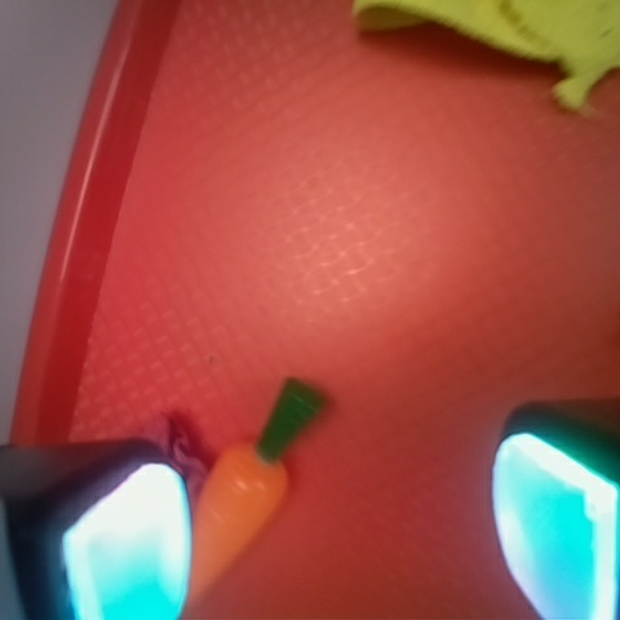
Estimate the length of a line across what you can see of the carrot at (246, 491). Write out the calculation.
Actual span: about 2.8 cm
Endpoints: (212, 470), (275, 510)
Span in the image = sqrt((275 - 212)^2 + (510 - 470)^2) = 75 px
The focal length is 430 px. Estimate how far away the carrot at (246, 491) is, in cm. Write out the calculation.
Depth = focal length * actual span / span in the image = 430 * 2.8 / 75 = 16.1 cm
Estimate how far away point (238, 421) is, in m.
0.174
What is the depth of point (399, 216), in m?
0.165
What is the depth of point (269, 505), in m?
0.159
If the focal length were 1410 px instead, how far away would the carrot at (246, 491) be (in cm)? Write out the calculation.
Depth = focal length * actual span / span in the image = 1410 * 2.8 / 75 = 52.6 cm
